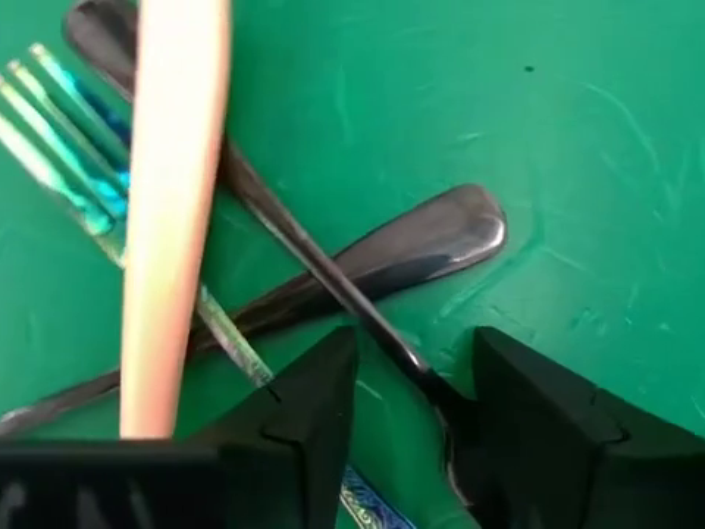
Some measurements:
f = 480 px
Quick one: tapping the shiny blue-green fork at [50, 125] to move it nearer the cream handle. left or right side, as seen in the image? Left
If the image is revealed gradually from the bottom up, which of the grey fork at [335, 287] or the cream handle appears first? The grey fork
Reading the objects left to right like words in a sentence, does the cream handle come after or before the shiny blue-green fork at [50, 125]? After
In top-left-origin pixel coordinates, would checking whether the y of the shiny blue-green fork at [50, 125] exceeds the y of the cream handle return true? No
